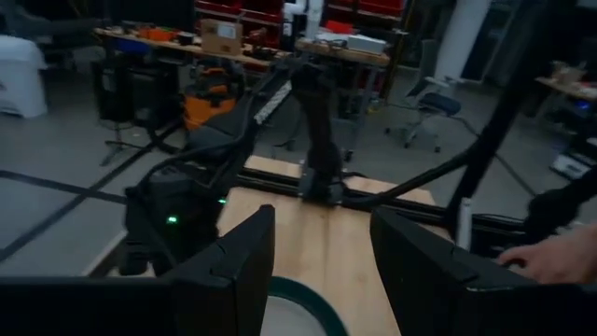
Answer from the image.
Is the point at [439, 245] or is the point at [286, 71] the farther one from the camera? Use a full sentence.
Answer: Of the point at [439, 245] and the point at [286, 71], the more remote from the camera is the point at [286, 71].
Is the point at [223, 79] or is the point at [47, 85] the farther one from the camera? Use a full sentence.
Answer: Of the point at [223, 79] and the point at [47, 85], the more remote from the camera is the point at [47, 85].
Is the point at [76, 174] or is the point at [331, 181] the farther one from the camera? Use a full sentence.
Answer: Of the point at [76, 174] and the point at [331, 181], the more remote from the camera is the point at [76, 174].
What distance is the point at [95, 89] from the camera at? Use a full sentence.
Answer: From where the picture was taken, the point at [95, 89] is about 9.7 feet away.
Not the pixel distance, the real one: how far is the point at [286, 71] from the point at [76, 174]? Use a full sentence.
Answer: Measured in 3D, the distance from the point at [286, 71] to the point at [76, 174] is 7.8 feet.
